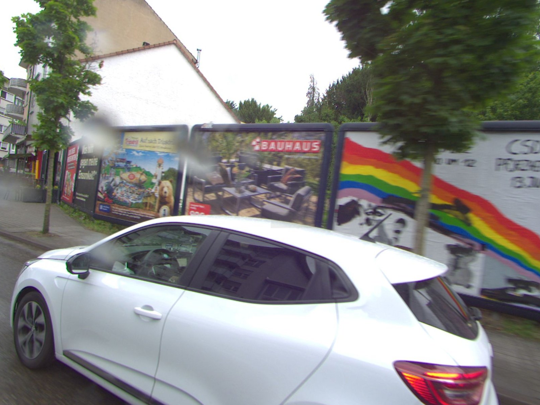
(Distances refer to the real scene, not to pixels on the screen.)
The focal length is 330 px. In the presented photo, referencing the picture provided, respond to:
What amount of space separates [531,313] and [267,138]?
548 centimetres

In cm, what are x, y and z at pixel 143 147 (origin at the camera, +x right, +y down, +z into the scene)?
(-359, -150, 954)

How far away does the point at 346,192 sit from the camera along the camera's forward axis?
254 inches

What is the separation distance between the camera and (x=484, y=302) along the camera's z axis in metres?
5.14

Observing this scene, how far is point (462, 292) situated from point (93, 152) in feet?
38.9

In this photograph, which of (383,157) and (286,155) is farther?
(286,155)

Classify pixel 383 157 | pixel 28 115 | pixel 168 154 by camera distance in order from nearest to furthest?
pixel 383 157, pixel 168 154, pixel 28 115

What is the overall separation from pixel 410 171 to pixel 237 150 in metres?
3.82

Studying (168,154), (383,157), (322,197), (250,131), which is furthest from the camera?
(168,154)

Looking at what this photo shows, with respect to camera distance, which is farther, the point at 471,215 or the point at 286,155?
the point at 286,155

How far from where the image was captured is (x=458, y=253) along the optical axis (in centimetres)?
540

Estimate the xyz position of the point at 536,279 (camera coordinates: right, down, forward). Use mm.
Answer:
(3969, 1106, 4944)

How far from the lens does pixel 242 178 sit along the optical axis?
7.65 m

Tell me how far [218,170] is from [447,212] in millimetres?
4965

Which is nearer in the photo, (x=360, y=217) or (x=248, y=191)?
(x=360, y=217)

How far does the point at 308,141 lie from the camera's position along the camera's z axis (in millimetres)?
6885

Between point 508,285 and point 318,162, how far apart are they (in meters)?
3.73

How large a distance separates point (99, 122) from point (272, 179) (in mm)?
15098

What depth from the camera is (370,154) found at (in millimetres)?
6242

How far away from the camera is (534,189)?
502 centimetres

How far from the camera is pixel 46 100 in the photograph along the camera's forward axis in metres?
7.97

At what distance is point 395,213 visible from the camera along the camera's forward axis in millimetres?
5972

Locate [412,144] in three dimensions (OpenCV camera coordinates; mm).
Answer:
(1718, -668, 4035)
